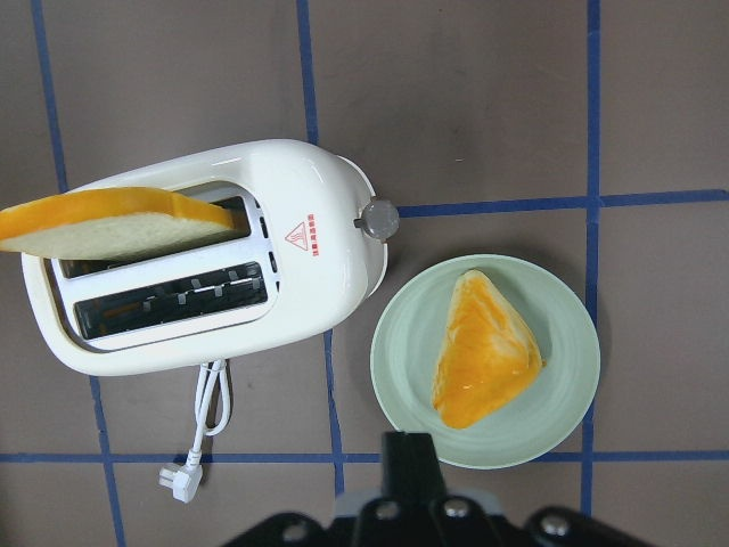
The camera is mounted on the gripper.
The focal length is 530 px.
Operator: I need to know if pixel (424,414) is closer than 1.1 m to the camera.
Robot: yes
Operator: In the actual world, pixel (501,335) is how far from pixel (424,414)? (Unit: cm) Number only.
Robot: 11.7
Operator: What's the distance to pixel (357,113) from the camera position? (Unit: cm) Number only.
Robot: 46.0
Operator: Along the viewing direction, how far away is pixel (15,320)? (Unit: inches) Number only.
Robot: 21.1
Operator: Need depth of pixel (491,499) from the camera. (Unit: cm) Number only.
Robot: 51.4
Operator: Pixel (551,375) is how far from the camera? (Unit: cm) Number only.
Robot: 48.0
